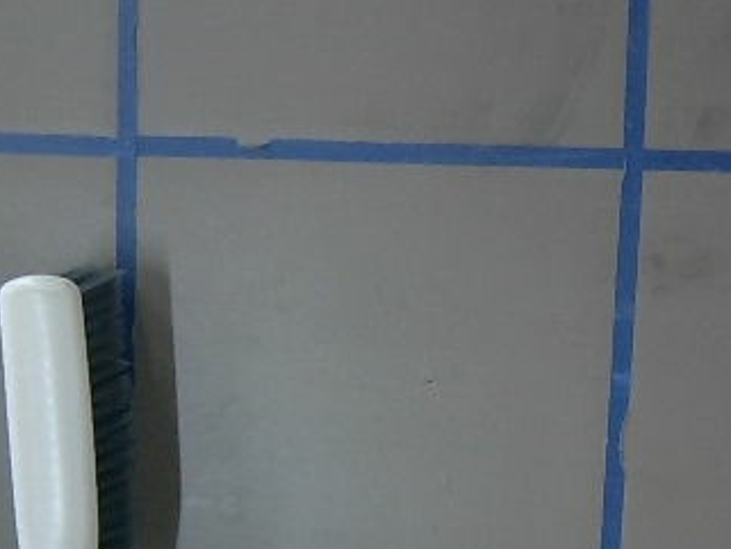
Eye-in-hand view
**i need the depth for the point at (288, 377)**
52.7 cm.

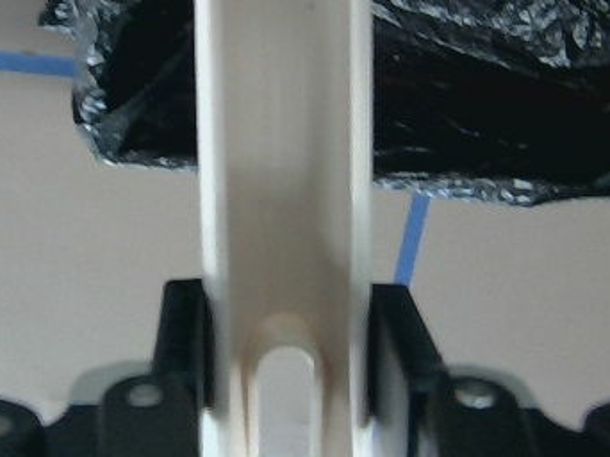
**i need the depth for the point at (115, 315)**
42.9 cm.

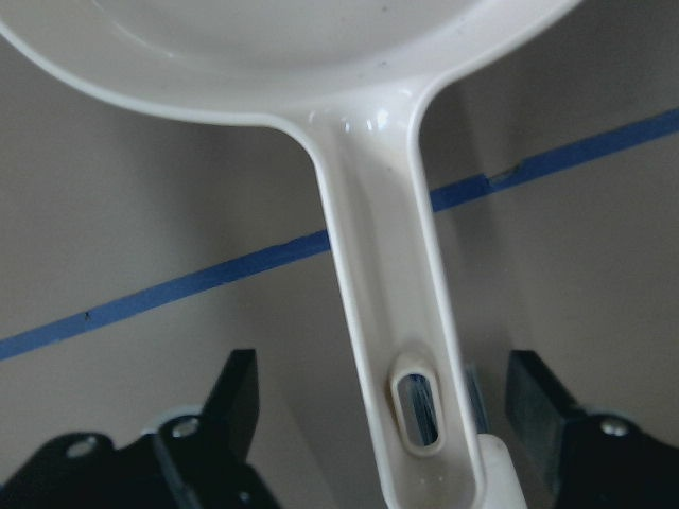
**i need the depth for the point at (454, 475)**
15.0 cm.

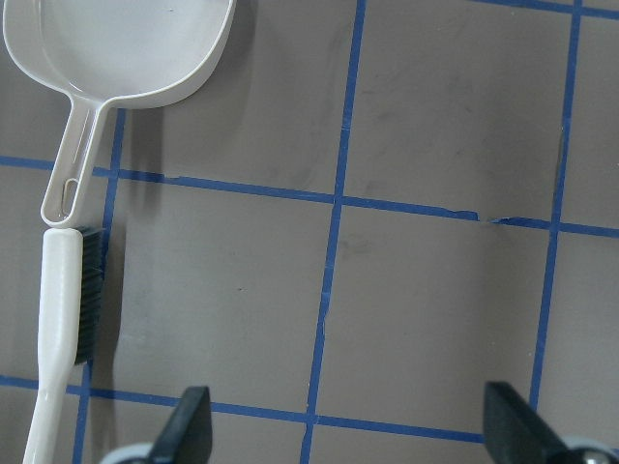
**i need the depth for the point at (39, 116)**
48.9 cm.

